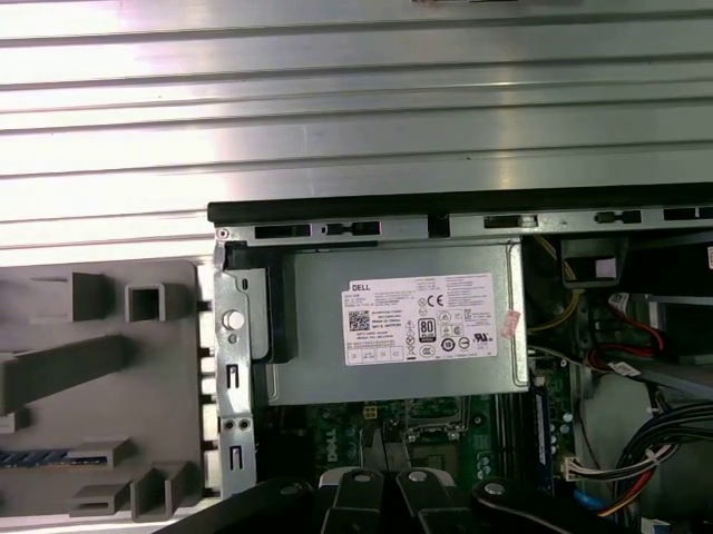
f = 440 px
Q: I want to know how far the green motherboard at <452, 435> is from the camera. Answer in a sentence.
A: The depth is 36.0 centimeters.
